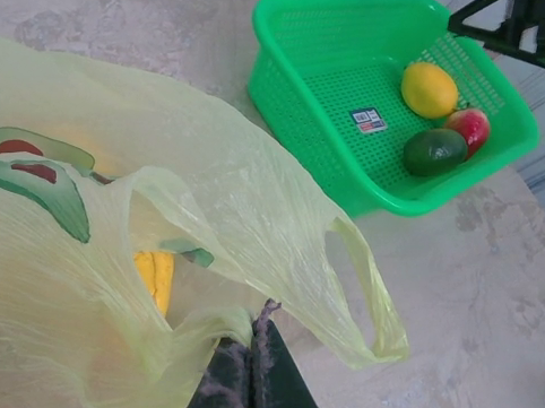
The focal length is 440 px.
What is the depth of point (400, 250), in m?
0.486
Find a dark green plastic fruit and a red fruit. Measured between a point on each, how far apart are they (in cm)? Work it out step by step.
Dark green plastic fruit: at (434, 152), depth ≈ 52.0 cm
Red fruit: at (469, 122), depth ≈ 56.9 cm
Difference across the image ≈ 8.0 cm
Depth difference = 56.9 - 52.0 = 4.9 cm
Straight-line distance = sqrt(difference across the image^2 + depth difference^2) = sqrt(8.0^2 + 4.9^2) = 9.4 cm
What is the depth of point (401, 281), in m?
0.464
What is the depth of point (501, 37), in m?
0.372
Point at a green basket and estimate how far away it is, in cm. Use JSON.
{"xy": [336, 49], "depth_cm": 56.9}
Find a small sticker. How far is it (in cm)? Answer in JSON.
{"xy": [366, 118], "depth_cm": 57.0}
